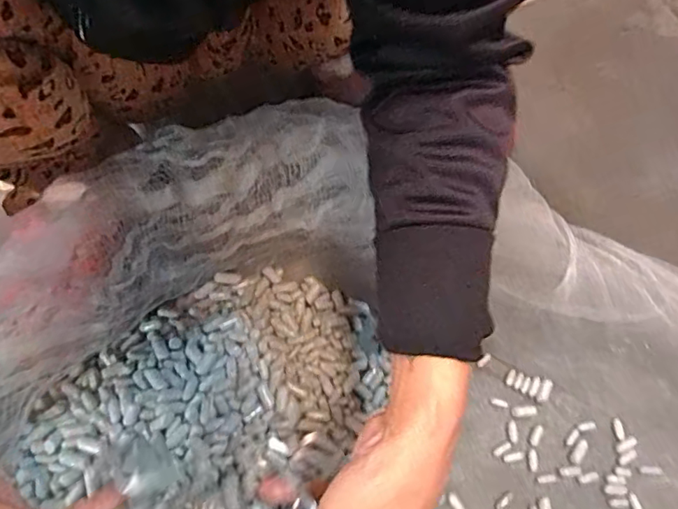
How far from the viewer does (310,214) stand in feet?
1.364

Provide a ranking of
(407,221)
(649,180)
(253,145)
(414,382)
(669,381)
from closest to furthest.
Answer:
(414,382)
(407,221)
(253,145)
(669,381)
(649,180)

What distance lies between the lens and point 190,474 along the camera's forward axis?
361 mm

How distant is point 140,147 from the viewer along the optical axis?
37.2 centimetres

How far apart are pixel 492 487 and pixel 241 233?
0.284m

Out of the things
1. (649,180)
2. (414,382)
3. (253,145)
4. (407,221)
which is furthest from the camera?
(649,180)

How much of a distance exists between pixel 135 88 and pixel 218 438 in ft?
0.816

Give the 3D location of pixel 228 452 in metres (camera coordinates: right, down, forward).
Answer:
(-0.076, 0.137, 0.371)

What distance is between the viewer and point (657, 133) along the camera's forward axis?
1.868ft

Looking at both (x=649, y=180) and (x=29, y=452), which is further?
(x=649, y=180)

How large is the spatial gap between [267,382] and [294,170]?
161mm

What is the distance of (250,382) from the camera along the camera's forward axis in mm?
399

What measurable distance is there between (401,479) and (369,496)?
17 millimetres

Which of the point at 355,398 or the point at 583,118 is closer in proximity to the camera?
the point at 355,398

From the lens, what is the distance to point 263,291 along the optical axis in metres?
0.465

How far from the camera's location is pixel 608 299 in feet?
1.293

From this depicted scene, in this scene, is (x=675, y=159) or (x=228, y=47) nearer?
(x=228, y=47)

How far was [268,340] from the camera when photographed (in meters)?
0.427

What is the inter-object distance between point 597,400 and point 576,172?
0.858ft

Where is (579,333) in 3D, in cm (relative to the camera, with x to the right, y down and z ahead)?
(19.1, 6.2, 41.3)

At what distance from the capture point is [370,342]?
1.496 ft

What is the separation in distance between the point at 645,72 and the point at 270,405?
1.812 feet

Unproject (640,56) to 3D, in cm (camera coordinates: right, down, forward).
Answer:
(35.1, -22.9, 60.1)
